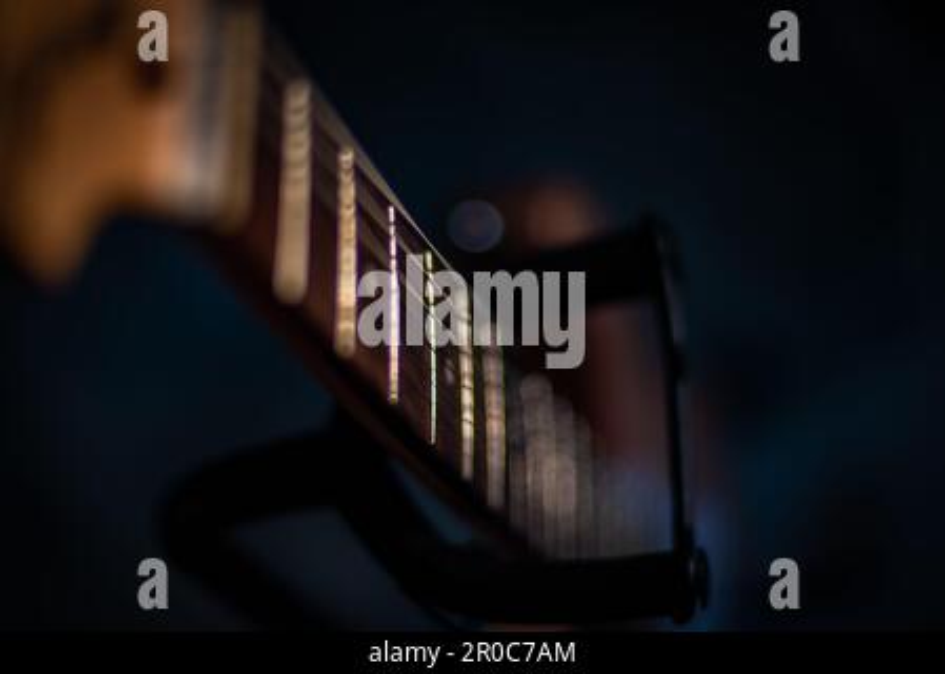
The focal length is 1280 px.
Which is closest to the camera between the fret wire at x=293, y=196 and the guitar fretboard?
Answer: The fret wire
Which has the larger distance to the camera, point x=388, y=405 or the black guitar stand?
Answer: The black guitar stand
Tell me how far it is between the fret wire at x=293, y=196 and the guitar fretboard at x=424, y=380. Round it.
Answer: 3 inches
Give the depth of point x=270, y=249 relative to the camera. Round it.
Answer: 9 inches
